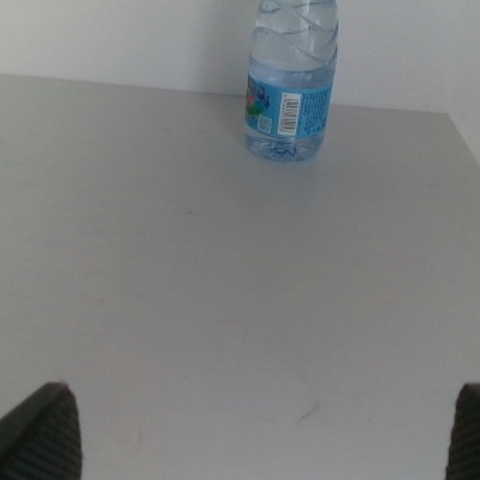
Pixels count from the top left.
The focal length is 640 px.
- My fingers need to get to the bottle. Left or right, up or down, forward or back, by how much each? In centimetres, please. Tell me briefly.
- 3.7 cm to the right, 6.0 cm up and 39.3 cm forward in the hand's frame.
